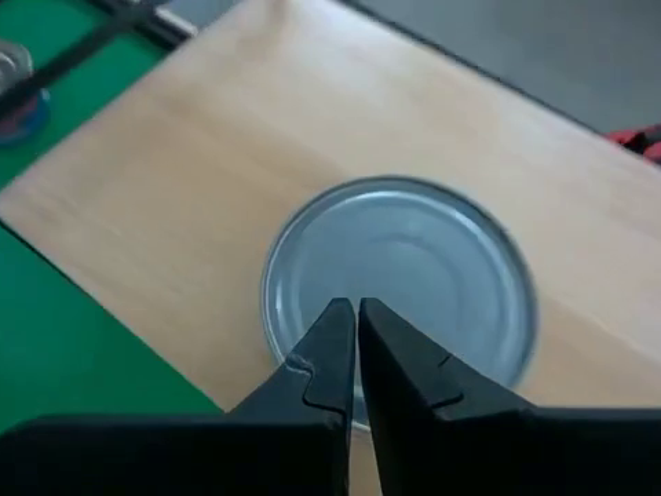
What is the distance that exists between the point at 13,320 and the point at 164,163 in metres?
0.21

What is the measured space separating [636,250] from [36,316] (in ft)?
1.19

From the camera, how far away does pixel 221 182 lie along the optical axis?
193mm

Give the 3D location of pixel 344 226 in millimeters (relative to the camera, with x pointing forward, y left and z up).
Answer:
(151, -5, 7)

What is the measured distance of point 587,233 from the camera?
189 mm

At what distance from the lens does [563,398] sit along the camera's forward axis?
0.525 ft

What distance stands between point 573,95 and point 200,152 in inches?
68.27

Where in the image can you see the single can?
[395, 302]

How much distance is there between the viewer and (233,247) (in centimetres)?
18.0

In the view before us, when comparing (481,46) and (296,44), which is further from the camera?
(481,46)

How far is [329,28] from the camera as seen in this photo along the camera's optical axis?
0.23 meters

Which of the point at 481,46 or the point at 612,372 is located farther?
the point at 481,46

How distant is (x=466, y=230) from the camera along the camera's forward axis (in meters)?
0.15

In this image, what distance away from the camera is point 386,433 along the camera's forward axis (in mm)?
82

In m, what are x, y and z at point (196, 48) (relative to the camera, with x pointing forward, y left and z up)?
(0.225, 0.068, 0.101)

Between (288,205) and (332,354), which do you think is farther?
(288,205)

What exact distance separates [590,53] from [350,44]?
1849mm

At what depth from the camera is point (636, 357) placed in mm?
167
